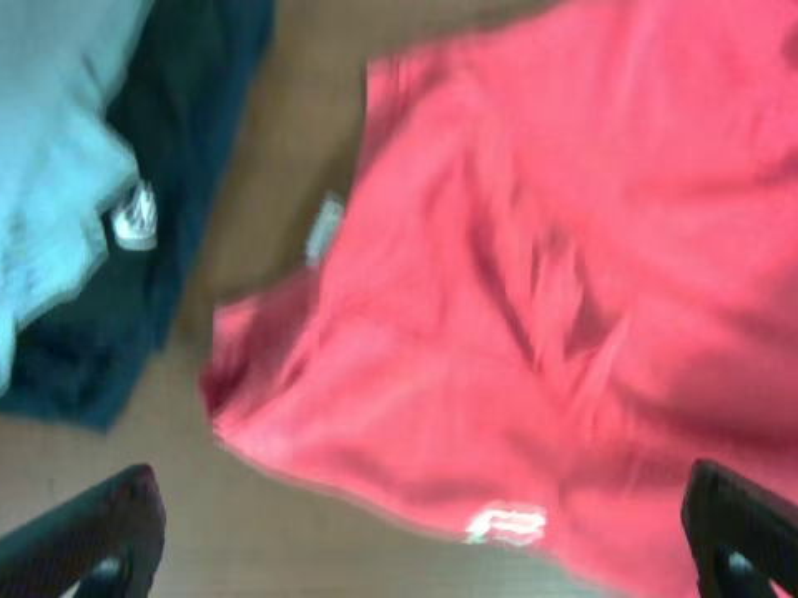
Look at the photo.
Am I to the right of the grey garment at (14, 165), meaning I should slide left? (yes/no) yes
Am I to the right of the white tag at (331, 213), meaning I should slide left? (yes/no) yes
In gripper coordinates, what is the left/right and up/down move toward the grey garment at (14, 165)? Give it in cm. left: 16.1 centimetres and up: 2.7 centimetres
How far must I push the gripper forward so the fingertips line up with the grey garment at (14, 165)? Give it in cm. about 14.0 centimetres
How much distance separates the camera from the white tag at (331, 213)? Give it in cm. about 30.8 centimetres
